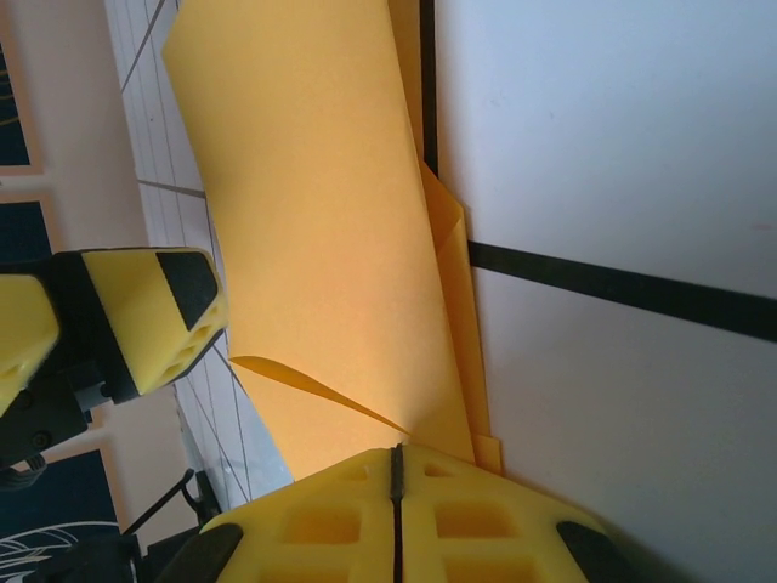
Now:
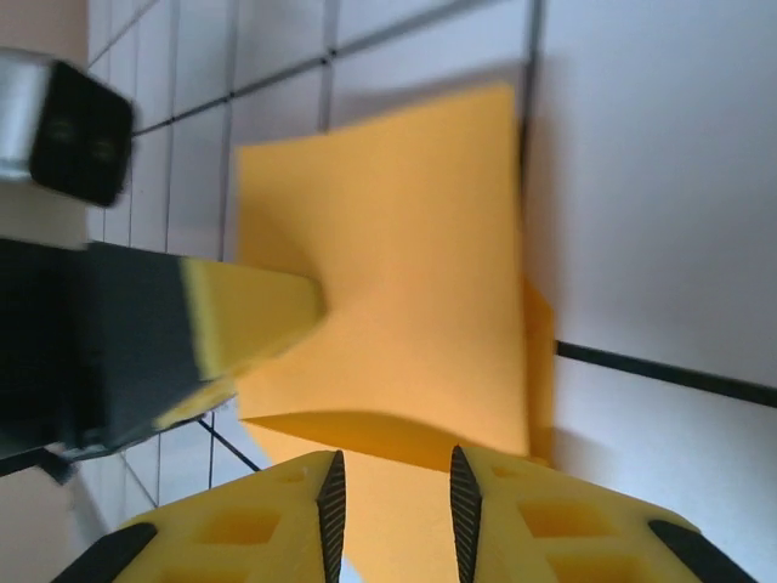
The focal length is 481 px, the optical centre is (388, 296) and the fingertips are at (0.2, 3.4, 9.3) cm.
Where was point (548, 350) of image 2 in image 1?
[460, 260]
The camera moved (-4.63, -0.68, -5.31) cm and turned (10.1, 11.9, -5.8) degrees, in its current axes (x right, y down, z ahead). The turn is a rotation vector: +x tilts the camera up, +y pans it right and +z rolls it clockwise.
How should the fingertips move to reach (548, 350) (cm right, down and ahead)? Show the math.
Match in image 1: (460, 260)
Lens distortion: small
Corrected for the turn = (460, 260) rotated by (-10.1, -11.9, 5.8) degrees = (358, 347)
Shift in x = 358 − 548 = -190 px
Pixels from centre = 358 − 388 = -30 px
Depth = (focal length × move right − pixels from centre × move ahead) ÷ shift = (481 × (-4.63) − (-30) × (-5.31)) ÷ (-190) = (-2227.03 − 159.3) ÷ (-190) = -2386.33 ÷ (-190) = 12.6 cm
Right of the camera = (x − centre x) × depth ÷ focal length = (548 − 388) × 12.6 ÷ 481 = 4.2 cm
Down from the camera = (y − centre y) × depth ÷ focal length = (350 − 296) × 12.6 ÷ 481 = 1.4 cm
Offset = (right, down, depth) − fingertips = (4.2, 1.4, 12.6) − (0.2, 3.4, 9.3) = (4.0, -2.0, 3.3) cm
Would the fingertips close on that exact spot? no
